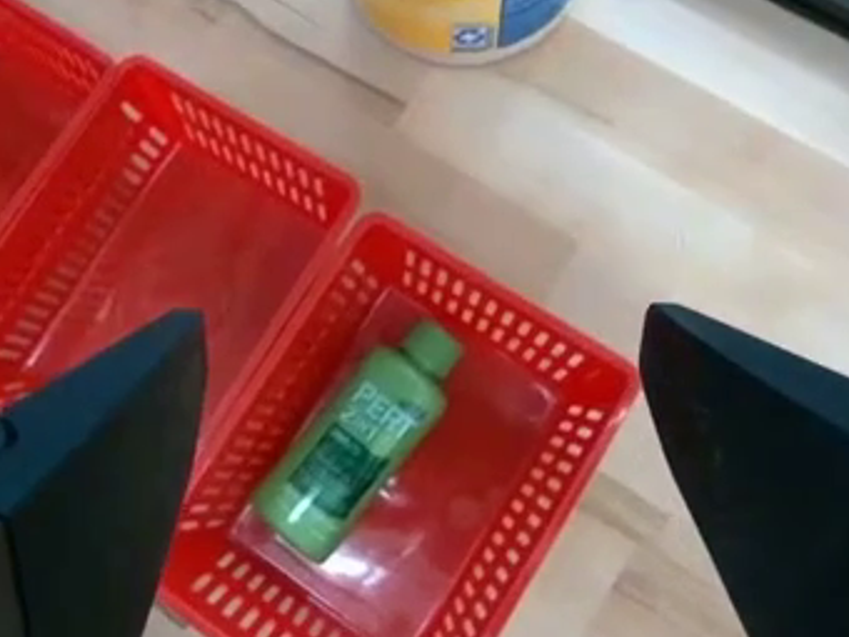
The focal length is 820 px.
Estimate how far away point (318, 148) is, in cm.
36.8
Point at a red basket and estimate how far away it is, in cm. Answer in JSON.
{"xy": [570, 368], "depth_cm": 30.3}
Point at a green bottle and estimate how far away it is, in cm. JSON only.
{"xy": [355, 430], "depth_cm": 30.6}
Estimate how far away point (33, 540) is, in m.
0.06
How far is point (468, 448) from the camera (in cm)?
32.8
